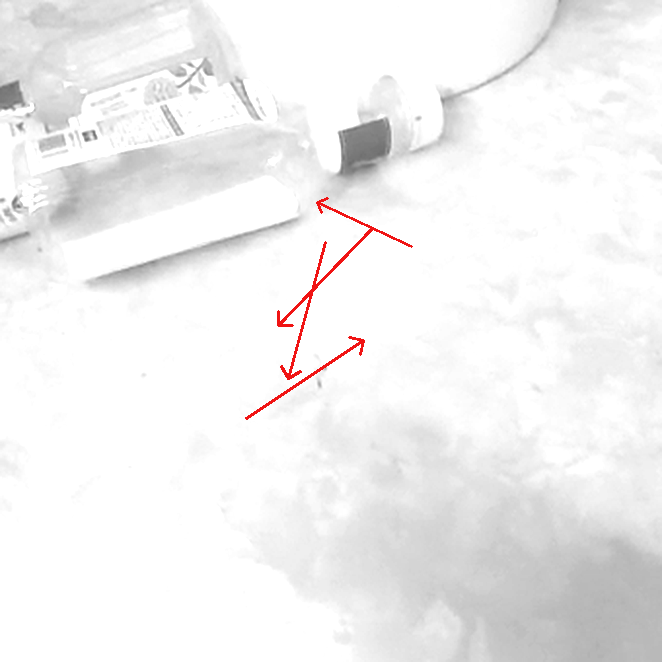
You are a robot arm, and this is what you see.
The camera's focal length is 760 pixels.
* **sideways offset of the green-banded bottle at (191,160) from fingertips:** 5 cm to the left
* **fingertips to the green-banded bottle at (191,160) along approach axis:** 26 cm
